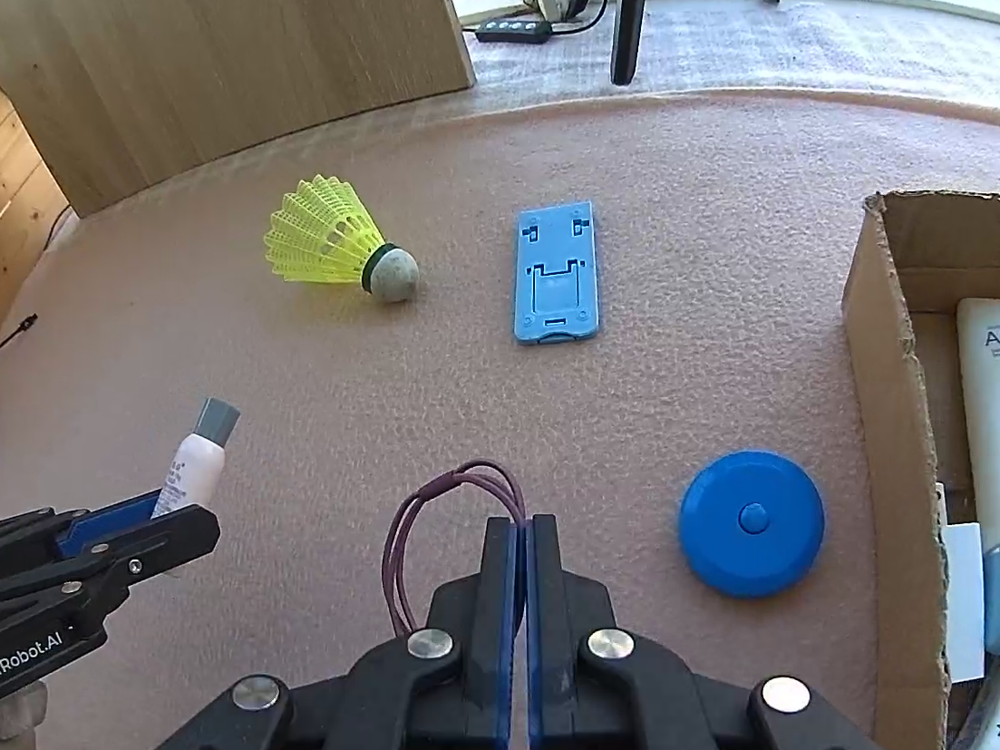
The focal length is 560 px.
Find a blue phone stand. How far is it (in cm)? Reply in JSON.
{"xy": [559, 271], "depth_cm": 24.8}
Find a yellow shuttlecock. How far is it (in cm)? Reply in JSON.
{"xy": [339, 250], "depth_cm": 25.9}
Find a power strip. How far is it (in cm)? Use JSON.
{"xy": [519, 26], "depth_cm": 39.0}
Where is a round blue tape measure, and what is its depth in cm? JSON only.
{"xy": [751, 536], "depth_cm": 16.4}
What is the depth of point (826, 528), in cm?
17.0
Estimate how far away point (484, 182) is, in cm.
30.5
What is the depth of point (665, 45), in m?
0.346
